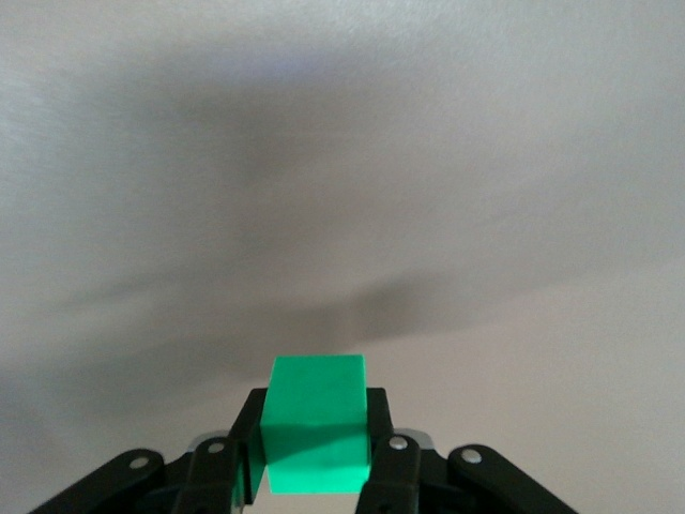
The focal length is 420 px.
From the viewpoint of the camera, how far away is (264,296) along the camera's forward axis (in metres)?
0.205

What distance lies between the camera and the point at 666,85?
16.7 centimetres

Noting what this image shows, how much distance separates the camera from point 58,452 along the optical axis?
0.250 meters

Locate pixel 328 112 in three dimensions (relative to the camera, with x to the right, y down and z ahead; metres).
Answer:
(-0.007, -0.058, 0.165)

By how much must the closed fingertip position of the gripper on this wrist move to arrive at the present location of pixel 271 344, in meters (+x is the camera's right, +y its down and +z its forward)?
(-0.028, -0.015, 0.055)

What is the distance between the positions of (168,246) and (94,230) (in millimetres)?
32

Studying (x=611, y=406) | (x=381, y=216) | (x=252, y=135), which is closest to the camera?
(x=252, y=135)

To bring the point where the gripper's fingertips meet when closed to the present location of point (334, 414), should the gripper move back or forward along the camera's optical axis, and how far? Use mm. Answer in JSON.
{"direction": "back", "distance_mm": 31}

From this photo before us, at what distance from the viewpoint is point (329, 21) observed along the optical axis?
0.493 ft

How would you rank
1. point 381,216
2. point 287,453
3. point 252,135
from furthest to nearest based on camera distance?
1. point 381,216
2. point 252,135
3. point 287,453

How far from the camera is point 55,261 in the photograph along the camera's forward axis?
19.0cm

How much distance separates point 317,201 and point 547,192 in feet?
0.341

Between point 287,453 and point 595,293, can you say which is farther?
point 595,293

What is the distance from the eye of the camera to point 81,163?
0.169 meters

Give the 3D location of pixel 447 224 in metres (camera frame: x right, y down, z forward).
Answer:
(0.047, -0.016, 0.191)

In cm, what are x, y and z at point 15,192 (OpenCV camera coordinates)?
(-13.9, -2.8, 17.3)

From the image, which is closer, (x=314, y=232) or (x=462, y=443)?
(x=314, y=232)

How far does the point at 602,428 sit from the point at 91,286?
311 millimetres

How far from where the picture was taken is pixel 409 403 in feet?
0.802

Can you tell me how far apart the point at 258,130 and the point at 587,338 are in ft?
0.671

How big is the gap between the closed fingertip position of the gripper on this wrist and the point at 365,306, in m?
0.062

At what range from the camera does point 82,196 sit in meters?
0.176

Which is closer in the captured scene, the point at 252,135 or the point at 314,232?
the point at 252,135

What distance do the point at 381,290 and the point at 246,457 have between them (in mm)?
106

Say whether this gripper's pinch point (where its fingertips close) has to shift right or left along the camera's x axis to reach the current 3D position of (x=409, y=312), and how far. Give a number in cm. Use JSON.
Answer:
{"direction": "right", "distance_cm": 4.4}

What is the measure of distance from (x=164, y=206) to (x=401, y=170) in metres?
0.104

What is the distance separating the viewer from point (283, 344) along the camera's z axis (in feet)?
0.719
